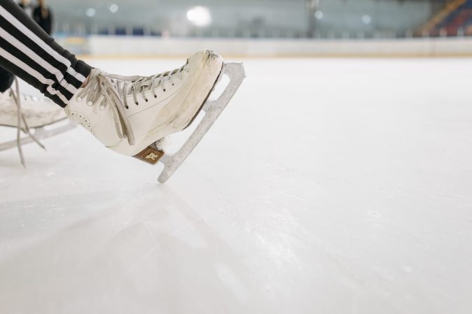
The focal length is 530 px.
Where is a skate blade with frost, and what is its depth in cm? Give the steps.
Pixel: (200, 129)
Edges: (158, 180), (244, 68)
Size in pixels = √((244 − 158)² + (180 − 68)²) = 141 px
True size ≈ 27.3 cm
Distance = focal length × true size ÷ size in pixels = 530 × 27.3 ÷ 141 = 102.6 cm
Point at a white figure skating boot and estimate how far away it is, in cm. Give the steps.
Pixel: (144, 105)
Edges: (78, 123), (238, 85)
Size in pixels = √((238 − 78)² + (123 − 85)²) = 164 px
True size ≈ 29.4 cm
Distance = focal length × true size ÷ size in pixels = 530 × 29.4 ÷ 164 = 95.0 cm
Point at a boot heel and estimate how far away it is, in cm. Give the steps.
Pixel: (150, 154)
Edges: (133, 156), (163, 154)
Size in pixels = √((163 − 133)² + (156 − 154)²) = 30 px
True size ≈ 5.8 cm
Distance = focal length × true size ÷ size in pixels = 530 × 5.8 ÷ 30 = 102.5 cm
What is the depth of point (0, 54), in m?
0.86
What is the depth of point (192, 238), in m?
0.82
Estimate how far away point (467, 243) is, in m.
0.79
